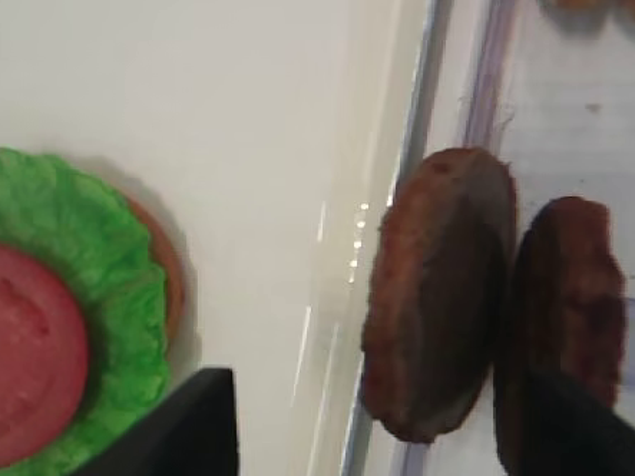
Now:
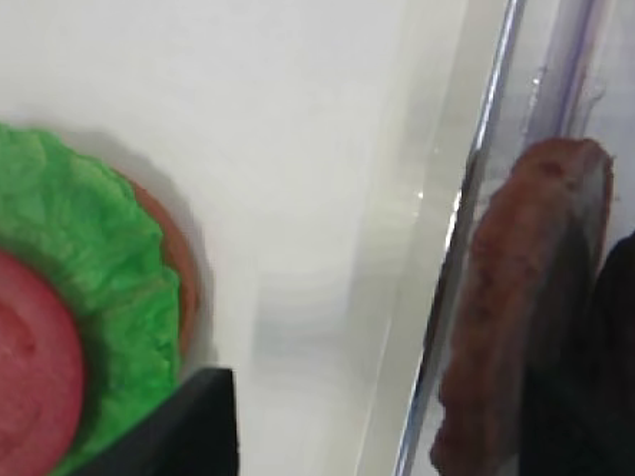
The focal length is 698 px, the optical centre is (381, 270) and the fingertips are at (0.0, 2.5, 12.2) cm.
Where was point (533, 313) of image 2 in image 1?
[427, 275]
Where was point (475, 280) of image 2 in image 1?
[381, 251]
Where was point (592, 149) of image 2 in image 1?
[481, 155]
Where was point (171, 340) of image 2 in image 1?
[158, 323]
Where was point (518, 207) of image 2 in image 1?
[412, 196]
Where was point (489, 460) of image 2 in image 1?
[399, 392]
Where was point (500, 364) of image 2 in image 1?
[401, 313]
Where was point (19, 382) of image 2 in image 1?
[35, 358]
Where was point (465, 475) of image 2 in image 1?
[383, 408]
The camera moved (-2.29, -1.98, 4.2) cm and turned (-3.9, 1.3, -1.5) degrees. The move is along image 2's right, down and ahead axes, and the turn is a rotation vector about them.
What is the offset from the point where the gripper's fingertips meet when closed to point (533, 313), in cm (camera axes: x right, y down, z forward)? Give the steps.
In image 1: (427, 275)
Lens distortion: small
Corrected for the turn = (427, 275) rotated by (3.9, -1.3, 1.5) degrees = (412, 228)
Parallax in x = 412 − 533 = -121 px
Pixels from centre = 412 − 381 = 31 px
Depth = (focal length × move right − pixels from centre × move ahead) / parallax = (698 × (-2.29) − 31 × 4.2) / (-121) = (-1598.42 − 130.2) / (-121) = -1728.62 / (-121) = 14.3 cm
Right of the camera = (x − centre x) × depth / focal length = (533 − 381) × 14.3 / 698 = 3.1 cm
Down from the camera = (y − centre y) × depth / focal length = (313 − 270) × 14.3 / 698 = 0.9 cm
From the fingertips = (right, down, depth) − fingertips = (3.1, 0.9, 14.3) − (0.0, 2.5, 12.2) = (3.1, -1.6, 2.1) cm
Would the fingertips close on that exact spot? no
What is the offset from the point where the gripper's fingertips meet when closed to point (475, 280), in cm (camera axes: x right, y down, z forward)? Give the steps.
In image 1: (381, 251)
Lens distortion: small
Corrected for the turn = (381, 251) rotated by (3.9, -1.3, 1.5) degrees = (366, 203)
Parallax in x = 366 − 475 = -109 px
Pixels from centre = 366 − 381 = -15 px
Depth = (focal length × move right − pixels from centre × move ahead) / parallax = (698 × (-2.29) − (-15) × 4.2) / (-109) = (-1598.42 − (-63)) / (-109) = -1535.42 / (-109) = 14.1 cm
Right of the camera = (x − centre x) × depth / focal length = (475 − 381) × 14.1 / 698 = 1.9 cm
Down from the camera = (y − centre y) × depth / focal length = (280 − 270) × 14.1 / 698 = 0.2 cm
From the fingertips = (right, down, depth) − fingertips = (1.9, 0.2, 14.1) − (0.0, 2.5, 12.2) = (1.9, -2.3, 1.9) cm
Would the fingertips close on that exact spot? no
